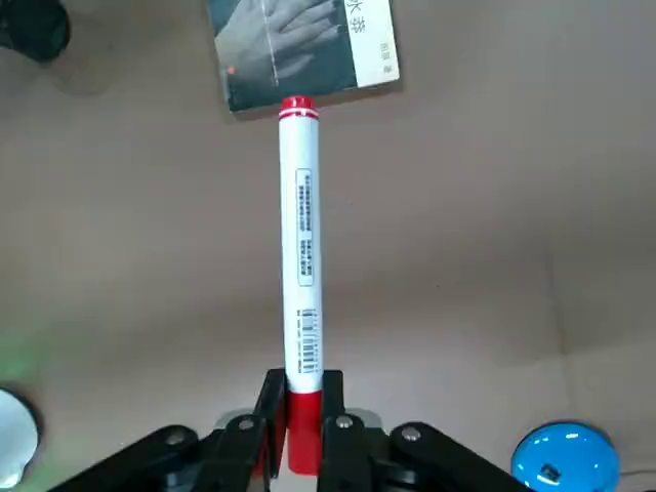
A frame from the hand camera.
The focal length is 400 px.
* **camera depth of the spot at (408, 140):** 48.8 cm
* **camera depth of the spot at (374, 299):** 52.9 cm
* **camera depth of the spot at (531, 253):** 50.2 cm
